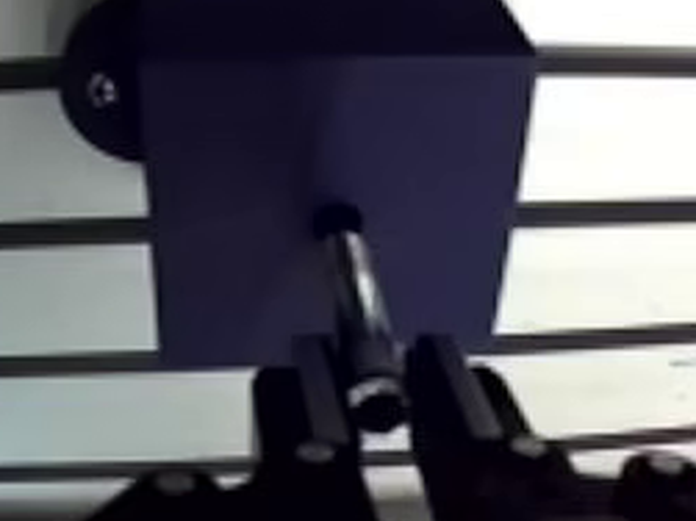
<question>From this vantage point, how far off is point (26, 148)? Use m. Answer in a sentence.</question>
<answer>Point (26, 148) lies at roughly 0.271 m from the camera.</answer>
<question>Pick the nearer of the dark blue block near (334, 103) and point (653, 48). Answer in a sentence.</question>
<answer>Between the dark blue block near (334, 103) and point (653, 48), the one that comes first in depth is the dark blue block near (334, 103).</answer>
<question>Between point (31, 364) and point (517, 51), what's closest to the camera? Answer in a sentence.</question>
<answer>In the depth comparison of point (31, 364) and point (517, 51), the closer one is point (517, 51).</answer>
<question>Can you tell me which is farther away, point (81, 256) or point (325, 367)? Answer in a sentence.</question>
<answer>Of point (81, 256) and point (325, 367), the one farther from the camera is point (81, 256).</answer>
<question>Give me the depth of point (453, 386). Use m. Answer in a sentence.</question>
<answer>The distance from the camera to point (453, 386) is 0.160 m.</answer>
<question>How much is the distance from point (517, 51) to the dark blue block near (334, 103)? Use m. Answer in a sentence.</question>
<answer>The dark blue block near (334, 103) lies at a distance from point (517, 51) of about 0.036 m.</answer>
